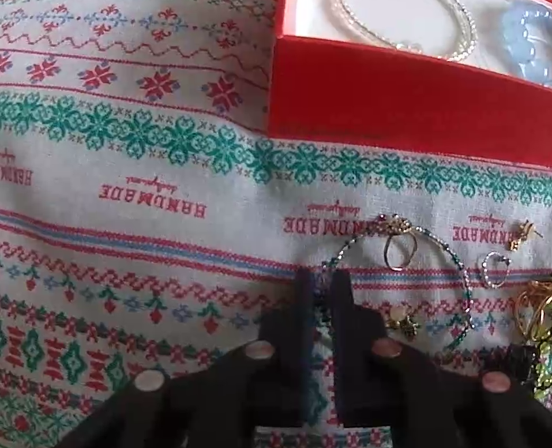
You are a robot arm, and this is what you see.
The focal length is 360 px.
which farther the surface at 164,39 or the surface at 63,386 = the surface at 164,39
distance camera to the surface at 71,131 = 4.7 inches
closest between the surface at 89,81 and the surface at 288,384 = the surface at 288,384
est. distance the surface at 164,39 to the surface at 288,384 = 5.5 inches
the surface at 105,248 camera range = 4.5 inches
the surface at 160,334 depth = 4.4 inches
